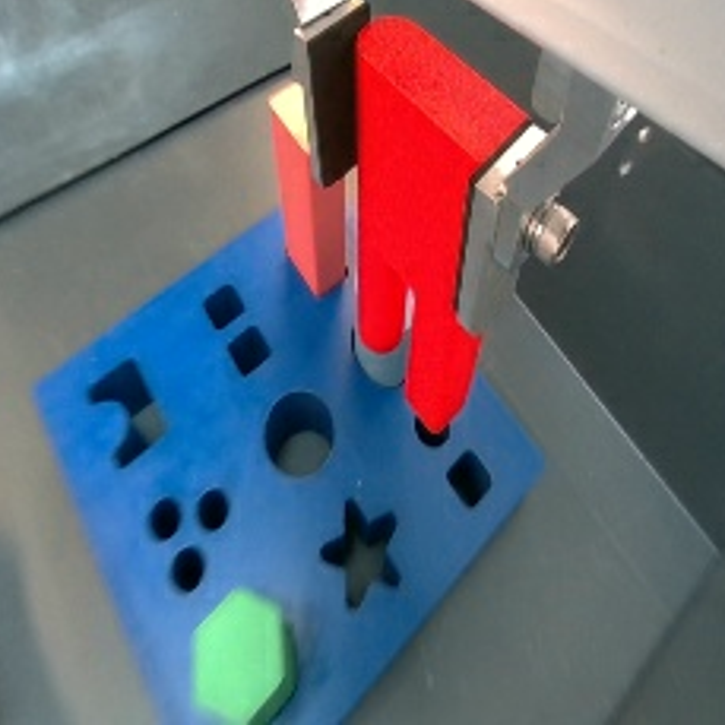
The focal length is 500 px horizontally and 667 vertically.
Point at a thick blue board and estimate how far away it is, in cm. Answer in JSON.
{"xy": [172, 353], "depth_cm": 31.9}
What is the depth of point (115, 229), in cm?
41.7
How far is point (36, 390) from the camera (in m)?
0.302
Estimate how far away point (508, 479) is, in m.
0.300
